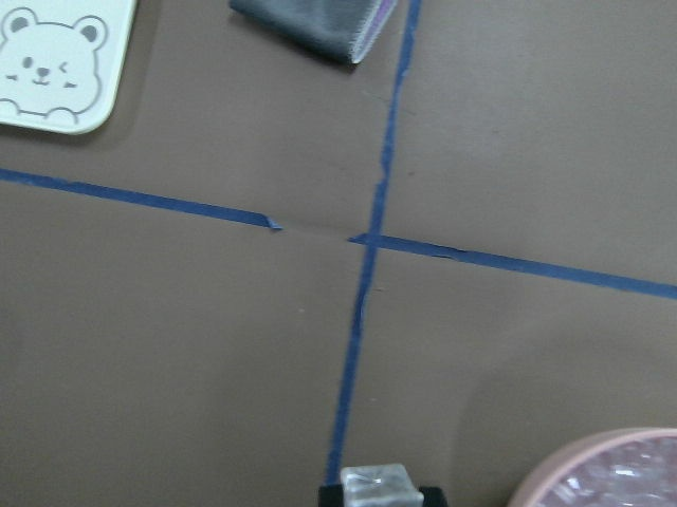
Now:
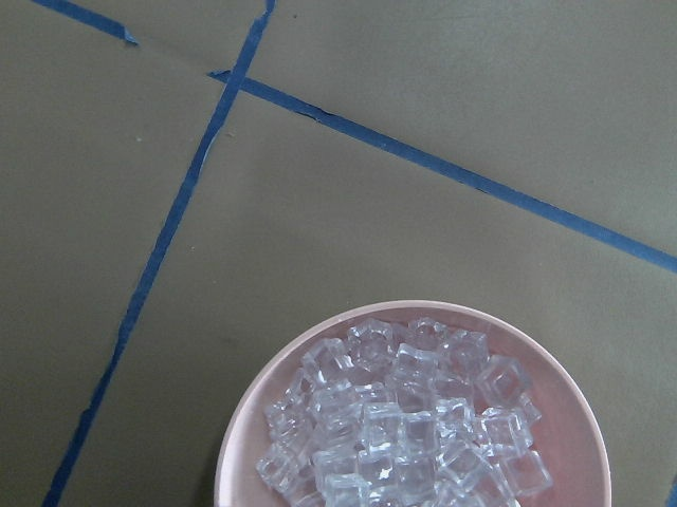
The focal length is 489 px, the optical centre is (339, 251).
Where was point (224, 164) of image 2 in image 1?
[381, 316]
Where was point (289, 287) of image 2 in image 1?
[467, 418]
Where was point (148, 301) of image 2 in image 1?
[341, 458]
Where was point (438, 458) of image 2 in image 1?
out of view
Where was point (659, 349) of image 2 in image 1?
out of view
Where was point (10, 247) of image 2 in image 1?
[207, 433]
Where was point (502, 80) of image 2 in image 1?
[614, 184]
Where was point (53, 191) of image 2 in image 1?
[235, 374]
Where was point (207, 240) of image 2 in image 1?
[382, 389]
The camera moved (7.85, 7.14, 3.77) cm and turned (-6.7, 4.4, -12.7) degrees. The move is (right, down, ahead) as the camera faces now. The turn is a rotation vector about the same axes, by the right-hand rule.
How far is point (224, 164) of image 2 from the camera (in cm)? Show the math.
Same point in image 1: (381, 316)
Lens distortion: small
Without the rotation = (381, 316) rotated by (6.7, -4.4, 12.7) degrees = (335, 262)
Shift in x = 335 - 224 = 111 px
Pixels from centre = 335 - 339 = -4 px
Depth = (focal length * move right - pixels from centre * move ahead) / shift = (489 * 7.85 - (-4) * 3.77) / 111 = (3838.65 - (-15.08)) / 111 = 3853.73 / 111 = 34.7 cm
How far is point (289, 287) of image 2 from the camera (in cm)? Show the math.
Same point in image 1: (467, 418)
Lens distortion: small
Without the rotation = (467, 418) rotated by (6.7, -4.4, 12.7) degrees = (393, 373)
Shift in x = 393 - 289 = 104 px
Pixels from centre = 393 - 339 = 54 px
Depth = (focal length * move right - pixels from centre * move ahead) / shift = (489 * 7.85 - 54 * 3.77) / 104 = (3838.65 - 203.58) / 104 = 3635.07 / 104 = 35.0 cm
